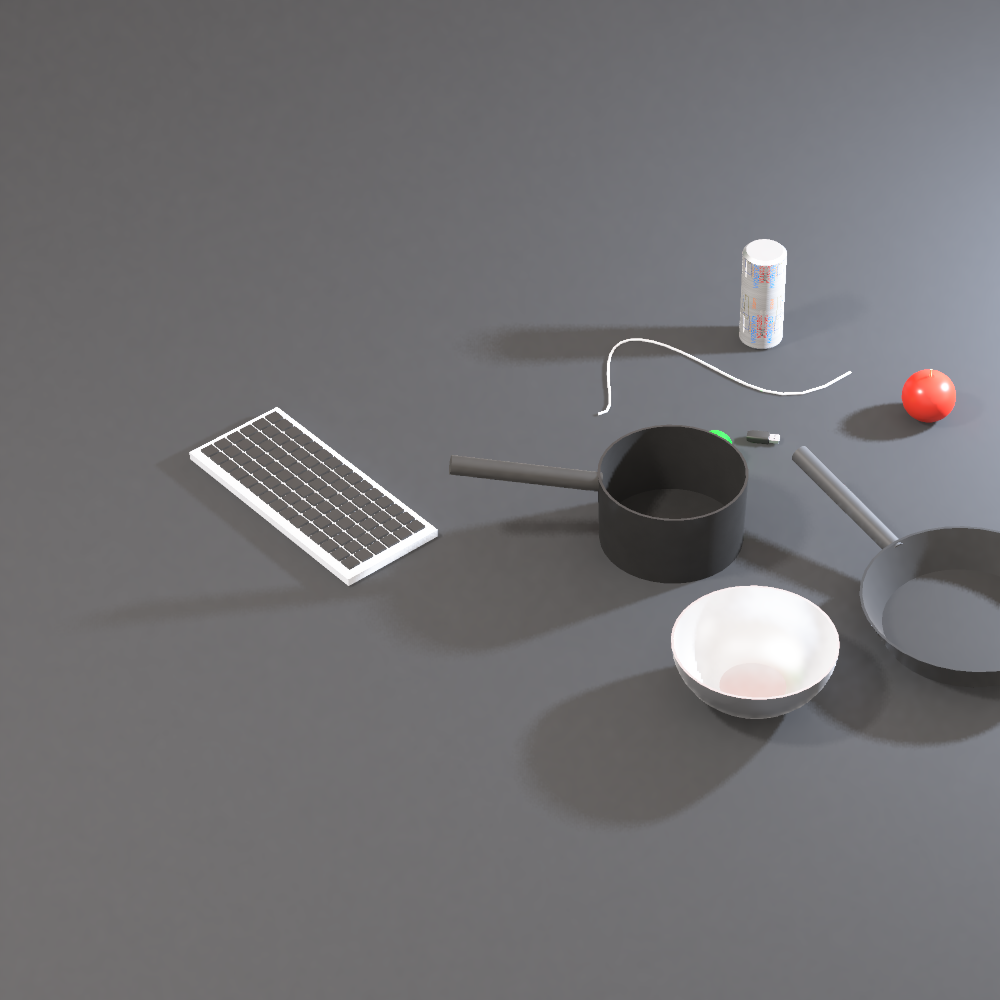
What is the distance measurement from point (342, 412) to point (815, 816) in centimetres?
85.5

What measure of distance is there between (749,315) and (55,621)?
93.7cm

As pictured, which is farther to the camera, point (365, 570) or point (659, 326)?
point (659, 326)

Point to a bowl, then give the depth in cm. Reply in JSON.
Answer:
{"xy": [754, 650], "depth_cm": 350.8}

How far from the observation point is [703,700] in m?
3.409

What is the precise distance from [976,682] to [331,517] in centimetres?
76.1

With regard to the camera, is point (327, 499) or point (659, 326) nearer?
point (327, 499)

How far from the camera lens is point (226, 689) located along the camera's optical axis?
3.485 metres

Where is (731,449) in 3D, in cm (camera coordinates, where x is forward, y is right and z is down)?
(364.6, 26.3, -5.7)

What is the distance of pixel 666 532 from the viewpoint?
3.557 metres

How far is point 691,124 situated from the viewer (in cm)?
432.0

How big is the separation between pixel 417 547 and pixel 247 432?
0.282 metres

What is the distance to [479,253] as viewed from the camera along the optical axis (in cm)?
409.9

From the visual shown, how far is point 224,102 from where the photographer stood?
14.360 feet

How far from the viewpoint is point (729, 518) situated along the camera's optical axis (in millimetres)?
3578

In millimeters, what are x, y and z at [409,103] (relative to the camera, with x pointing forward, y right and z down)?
(4369, -123, -540)

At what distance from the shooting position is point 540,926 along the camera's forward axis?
126.53 inches

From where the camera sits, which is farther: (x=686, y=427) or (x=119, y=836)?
(x=686, y=427)

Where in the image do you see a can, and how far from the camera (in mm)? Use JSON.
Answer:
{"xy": [762, 294], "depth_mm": 3877}
